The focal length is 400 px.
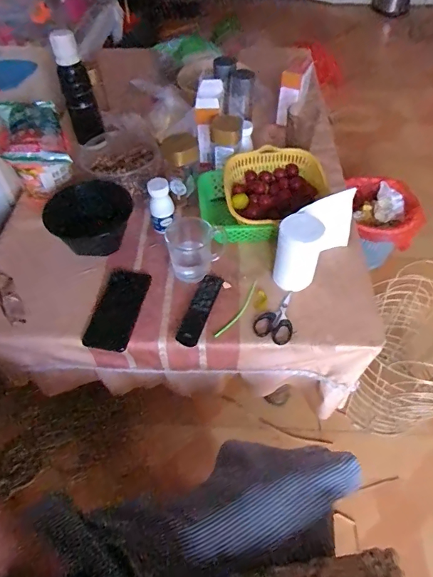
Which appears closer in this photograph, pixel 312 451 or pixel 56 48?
pixel 312 451

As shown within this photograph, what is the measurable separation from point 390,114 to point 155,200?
1.678m

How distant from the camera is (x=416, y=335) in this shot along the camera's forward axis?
3.291 feet

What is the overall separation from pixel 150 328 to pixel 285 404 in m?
0.502

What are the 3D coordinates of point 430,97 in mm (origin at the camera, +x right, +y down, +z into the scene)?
(1007, -896, 1878)

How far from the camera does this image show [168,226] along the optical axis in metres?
0.795

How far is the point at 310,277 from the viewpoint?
0.747 m

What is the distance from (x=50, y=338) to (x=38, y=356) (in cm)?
7.0

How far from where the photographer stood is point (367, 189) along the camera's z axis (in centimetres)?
123.1

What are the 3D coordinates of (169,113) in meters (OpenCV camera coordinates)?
(-0.116, -0.433, 0.989)

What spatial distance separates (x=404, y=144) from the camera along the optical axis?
1.801m

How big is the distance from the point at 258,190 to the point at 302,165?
111mm

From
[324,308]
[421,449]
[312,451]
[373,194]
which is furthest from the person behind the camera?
[373,194]

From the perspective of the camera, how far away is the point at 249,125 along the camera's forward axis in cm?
86.1

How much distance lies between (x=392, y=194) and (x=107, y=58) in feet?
3.203

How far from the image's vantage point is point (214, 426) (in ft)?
3.454

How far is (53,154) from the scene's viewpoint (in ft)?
2.438

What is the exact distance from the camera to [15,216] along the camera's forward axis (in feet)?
2.779

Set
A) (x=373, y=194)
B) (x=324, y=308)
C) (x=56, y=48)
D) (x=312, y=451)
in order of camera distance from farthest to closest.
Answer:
(x=373, y=194), (x=56, y=48), (x=324, y=308), (x=312, y=451)

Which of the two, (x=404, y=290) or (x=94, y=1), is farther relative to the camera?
(x=94, y=1)

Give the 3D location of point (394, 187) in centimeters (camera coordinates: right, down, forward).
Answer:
(54.9, -31.0, 122.9)

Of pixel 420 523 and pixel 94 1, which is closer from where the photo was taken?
pixel 420 523

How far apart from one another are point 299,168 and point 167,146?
276 millimetres
